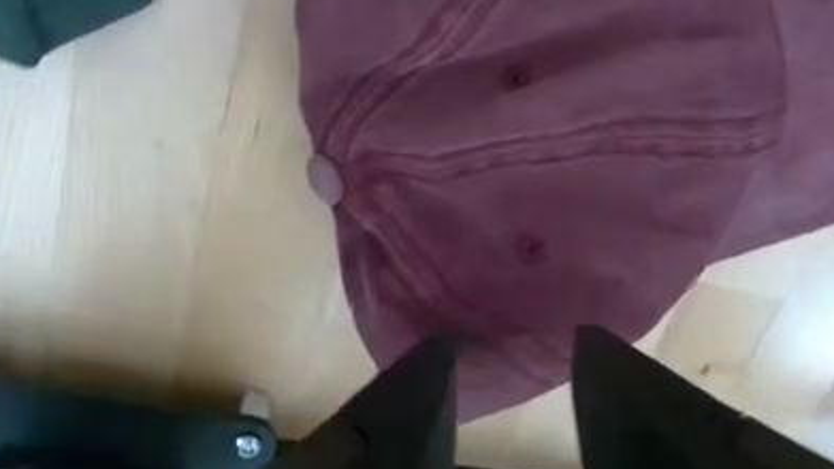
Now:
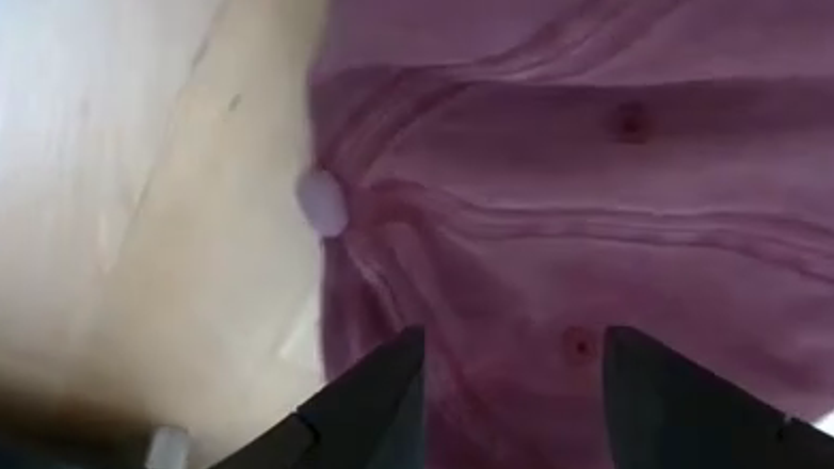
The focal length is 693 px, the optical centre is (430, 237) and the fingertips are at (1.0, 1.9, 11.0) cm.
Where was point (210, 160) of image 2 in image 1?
[247, 171]
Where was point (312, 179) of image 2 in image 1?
[314, 163]
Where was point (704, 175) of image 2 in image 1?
[571, 101]
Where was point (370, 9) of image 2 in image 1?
[322, 39]
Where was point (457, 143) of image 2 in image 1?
[403, 116]
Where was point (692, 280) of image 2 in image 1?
[591, 181]
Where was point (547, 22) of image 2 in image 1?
[429, 19]
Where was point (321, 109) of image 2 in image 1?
[311, 116]
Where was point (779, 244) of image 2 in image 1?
[638, 138]
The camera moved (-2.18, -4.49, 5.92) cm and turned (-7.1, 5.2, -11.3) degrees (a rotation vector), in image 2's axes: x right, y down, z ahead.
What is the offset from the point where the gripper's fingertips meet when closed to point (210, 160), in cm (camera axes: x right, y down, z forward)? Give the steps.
Same point in image 1: (247, 171)
Lens distortion: small
Without the rotation = (247, 171) rotated by (7.1, -5.2, 11.3) degrees = (199, 37)
Parallax in y = 37 - 160 = -123 px
Pixels from centre = 37 - 237 = -200 px
Depth = (focal length * move down - pixels from centre * move ahead) / parallax = (693 * (-4.49) - (-200) * 5.92) / (-123) = (-3111.57 - (-1184)) / (-123) = -1927.57 / (-123) = 15.7 cm
Right of the camera = (x - centre x) * depth / focal length = (210 - 430) * 15.7 / 693 = -5.0 cm
Down from the camera = (y - centre y) * depth / focal length = (160 - 237) * 15.7 / 693 = -1.7 cm
From the fingertips = (right, down, depth) - fingertips = (-5.0, -1.7, 15.7) - (1.0, 1.9, 11.0) = (-6.0, -3.6, 4.7) cm
Between the fingers? no
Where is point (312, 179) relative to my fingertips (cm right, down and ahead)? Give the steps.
Same point in image 1: (314, 163)
Lens distortion: small
Without the rotation = (314, 163) rotated by (7.1, -5.2, 11.3) degrees = (271, 44)
Parallax in y = 44 - 179 = -135 px
Pixels from centre = 44 - 237 = -193 px
Depth = (focal length * move down - pixels from centre * move ahead) / parallax = (693 * (-4.49) - (-193) * 5.92) / (-135) = (-3111.57 - (-1142.56)) / (-135) = -1969.01 / (-135) = 14.6 cm
Right of the camera = (x - centre x) * depth / focal length = (312 - 430) * 14.6 / 693 = -2.5 cm
Down from the camera = (y - centre y) * depth / focal length = (179 - 237) * 14.6 / 693 = -1.2 cm
From the fingertips = (right, down, depth) - fingertips = (-2.5, -1.2, 14.6) - (1.0, 1.9, 11.0) = (-3.5, -3.1, 3.6) cm
Between the fingers? no
